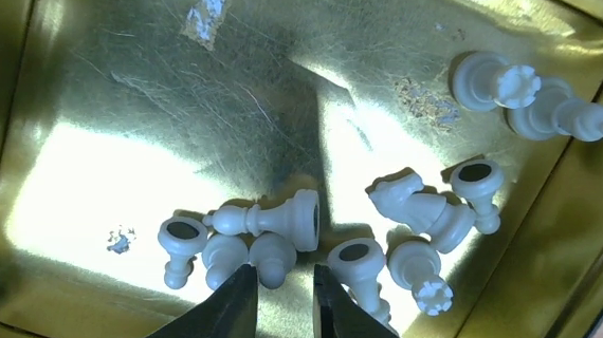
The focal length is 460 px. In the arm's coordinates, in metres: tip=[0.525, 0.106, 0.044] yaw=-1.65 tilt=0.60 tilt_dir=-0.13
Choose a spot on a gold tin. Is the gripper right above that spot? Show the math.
Gold tin: pixel (123, 92)
Spot straight below the gripper: (284, 275)
Error right in the picture ≈ -0.049 m
Error up in the picture ≈ 0.058 m
Picture right, in the arm's axes = (cos(yaw), sin(yaw)) = (cos(-1.65), sin(-1.65)) = (-0.079, -0.997)
Picture up, in the arm's axes = (-sin(yaw), cos(yaw)) = (0.997, -0.079)
Move = error right × picture right + error up × picture up = -0.049 × (-0.079, -0.997) + 0.058 × (0.997, -0.079) = (0.062, 0.044) m
Goal = tip + move = (0.525, 0.106) + (0.062, 0.044) = (0.587, 0.150) m
Length of the move = √(0.062² + 0.044²) = 0.076 m
Lined up (within 0.02 m)? 0.076 ≥ 0.02, so no
